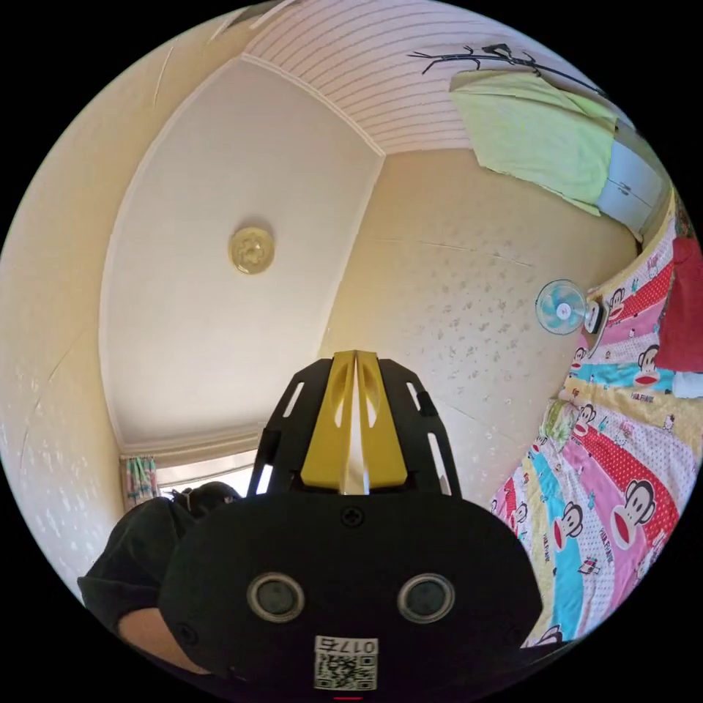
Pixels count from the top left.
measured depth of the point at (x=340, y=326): 2.42 m
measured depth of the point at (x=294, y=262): 1.87 m
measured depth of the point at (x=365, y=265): 2.12 m
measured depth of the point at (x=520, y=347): 1.18 m
